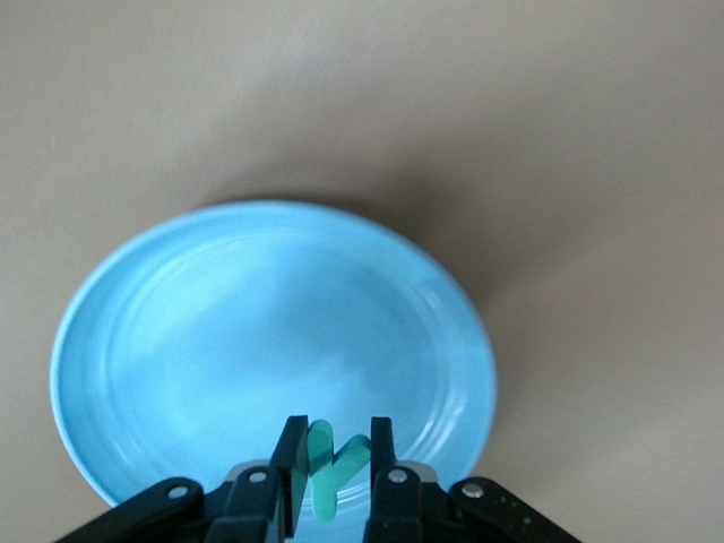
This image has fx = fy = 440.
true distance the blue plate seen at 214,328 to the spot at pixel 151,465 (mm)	80
